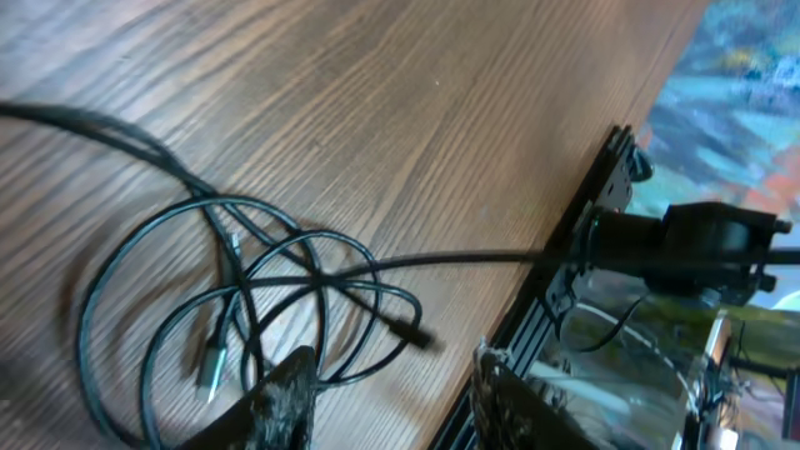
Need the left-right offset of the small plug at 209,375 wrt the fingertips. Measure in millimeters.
left 103 millimeters
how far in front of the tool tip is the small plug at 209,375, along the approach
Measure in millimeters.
approx. 89 millimeters
